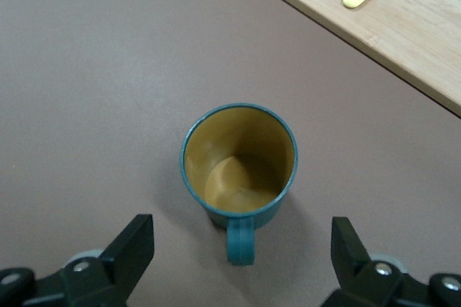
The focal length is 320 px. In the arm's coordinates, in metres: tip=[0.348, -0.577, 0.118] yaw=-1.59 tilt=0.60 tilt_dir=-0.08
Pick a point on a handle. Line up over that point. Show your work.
Handle: pixel (241, 230)
Going straight down, the gripper lands at: (244, 245)
Error right in the image ≈ -0.002 m
Error up in the image ≈ 0.008 m
Image right, in the arm's axes = (cos(yaw), sin(yaw)) = (cos(-1.59), sin(-1.59)) = (-0.019, -1.000)
Image up, in the arm's axes = (-sin(yaw), cos(yaw)) = (1.000, -0.019)
Move = error right × image right + error up × image up = -0.002 × (-0.019, -1.000) + 0.008 × (1.000, -0.019) = (0.008, 0.002) m
Target = tip + move = (0.348, -0.577) + (0.008, 0.002) = (0.356, -0.575) m
Distance to move = √(0.008² + 0.002²) = 0.008 m
Lined up already (within 0.02 m)? 0.008 < 0.02, so yes
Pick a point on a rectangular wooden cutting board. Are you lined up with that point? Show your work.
Rectangular wooden cutting board: pixel (445, 32)
Going straight down, the gripper lands at: (244, 245)
Error right in the image ≈ 0.244 m
Error up in the image ≈ 0.250 m
Image right, in the arm's axes = (cos(yaw), sin(yaw)) = (cos(-1.59), sin(-1.59)) = (-0.019, -1.000)
Image up, in the arm's axes = (-sin(yaw), cos(yaw)) = (1.000, -0.019)
Move = error right × image right + error up × image up = 0.244 × (-0.019, -1.000) + 0.250 × (1.000, -0.019) = (0.245, -0.249) m
Target = tip + move = (0.348, -0.577) + (0.245, -0.249) = (0.593, -0.826) m
Distance to move = √(0.245² + (-0.249)²) = 0.349 m
Lined up (within 0.02 m)? 0.349 ≥ 0.02, so no
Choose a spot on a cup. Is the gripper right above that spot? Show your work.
Cup: pixel (239, 153)
Going straight down, the gripper lands at: (244, 245)
Error right in the image ≈ -0.008 m
Error up in the image ≈ 0.095 m
Image right, in the arm's axes = (cos(yaw), sin(yaw)) = (cos(-1.59), sin(-1.59)) = (-0.019, -1.000)
Image up, in the arm's axes = (-sin(yaw), cos(yaw)) = (1.000, -0.019)
Move = error right × image right + error up × image up = -0.008 × (-0.019, -1.000) + 0.095 × (1.000, -0.019) = (0.095, 0.006) m
Target = tip + move = (0.348, -0.577) + (0.095, 0.006) = (0.443, -0.571) m
Distance to move = √(0.095² + 0.006²) = 0.095 m
Lined up (within 0.02 m)? 0.095 ≥ 0.02, so no
